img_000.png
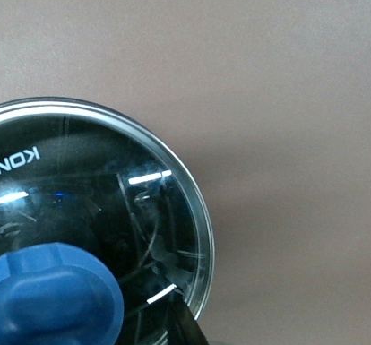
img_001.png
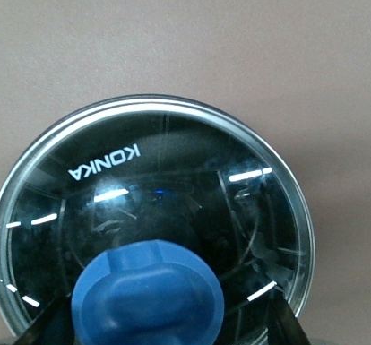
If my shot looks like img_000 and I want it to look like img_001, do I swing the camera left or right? left
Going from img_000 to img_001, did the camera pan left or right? left
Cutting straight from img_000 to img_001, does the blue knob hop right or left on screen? right
